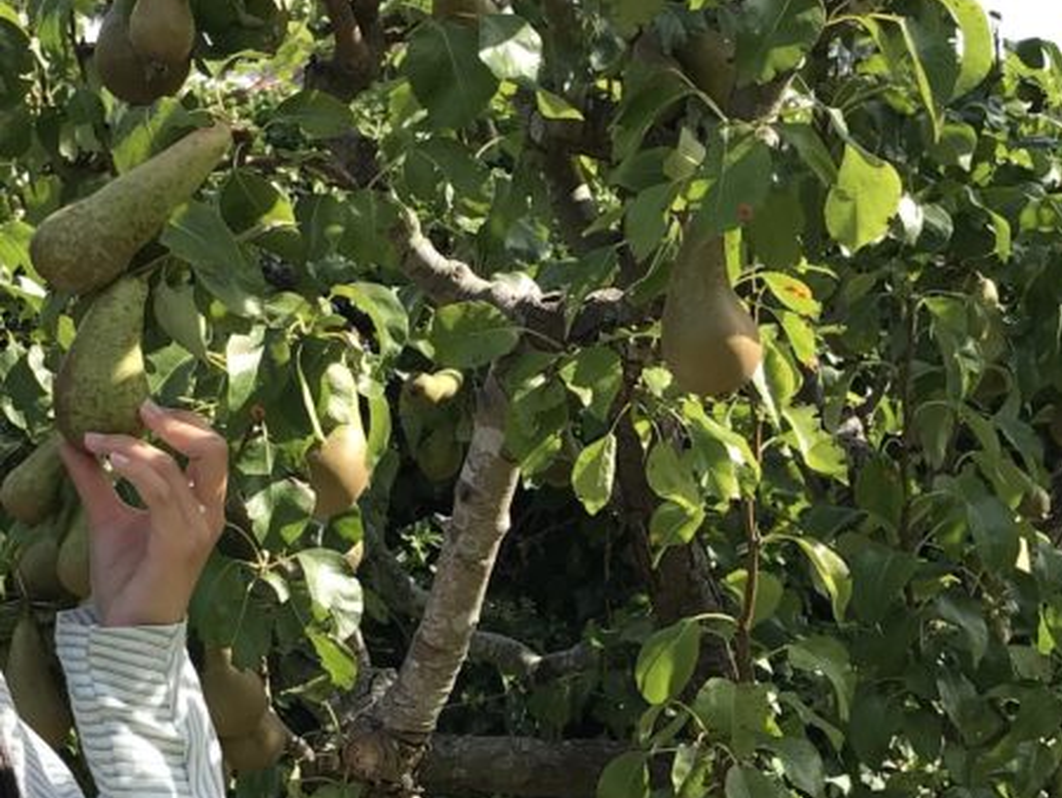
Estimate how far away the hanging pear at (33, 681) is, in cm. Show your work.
Endpoints: (19, 615), (62, 752)
Actual size ≈ 12.8 cm
Size in pixels = √((62 − 19)² + (752 − 615)²) = 144 px
Focal length ≈ 2260 px
Depth = focal length × actual size / size in pixels = 2260 × 12.8 / 144 = 200.9 cm
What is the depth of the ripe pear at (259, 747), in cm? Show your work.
Endpoints: (225, 764), (286, 728)
Actual size ≈ 7.2 cm
Size in pixels = √((286 − 225)² + (764 − 728)²) = 71 px
Depth = focal length × actual size / size in pixels = 2260 × 7.2 / 71 = 229.2 cm
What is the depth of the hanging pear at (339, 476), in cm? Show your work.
Endpoints: (339, 424), (339, 517)
Actual size ≈ 8.6 cm
Size in pixels = 517 − 424 = 93 px
Depth = focal length × actual size / size in pixels = 2260 × 8.6 / 93 = 209.0 cm
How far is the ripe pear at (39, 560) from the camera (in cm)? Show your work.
Endpoints: (44, 523), (44, 605)
Actual size ≈ 7.1 cm
Size in pixels = 605 − 523 = 82 px
Depth = focal length × actual size / size in pixels = 2260 × 7.1 / 82 = 195.7 cm
